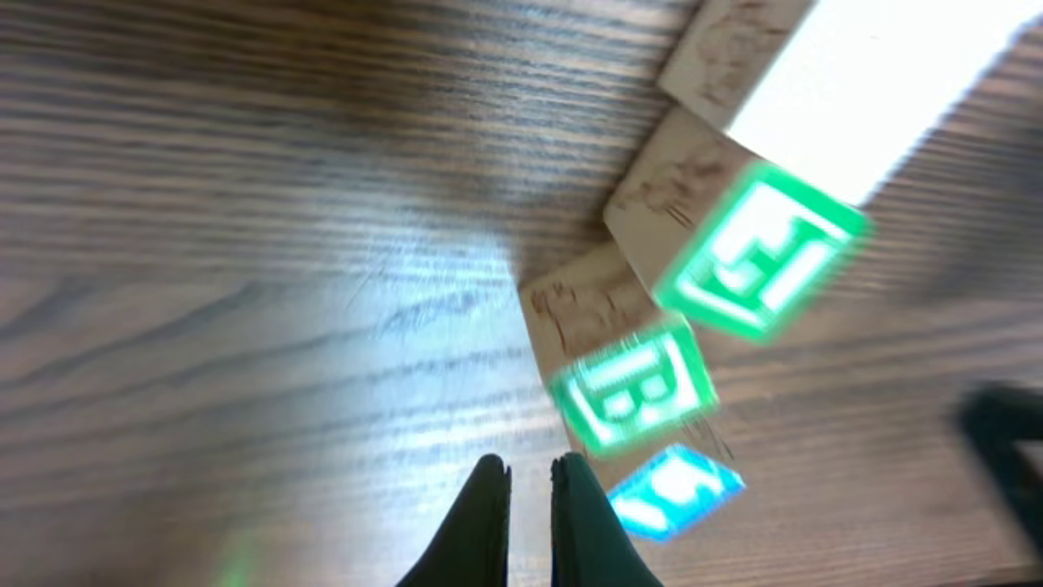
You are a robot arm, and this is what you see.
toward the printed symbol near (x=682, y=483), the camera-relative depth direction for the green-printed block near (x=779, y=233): farther
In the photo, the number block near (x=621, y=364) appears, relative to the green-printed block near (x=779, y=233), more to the left.
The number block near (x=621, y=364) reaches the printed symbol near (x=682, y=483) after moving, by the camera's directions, 2.0 cm right, 3.3 cm down and 2.8 cm forward.
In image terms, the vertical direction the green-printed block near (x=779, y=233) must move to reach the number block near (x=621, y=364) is down.
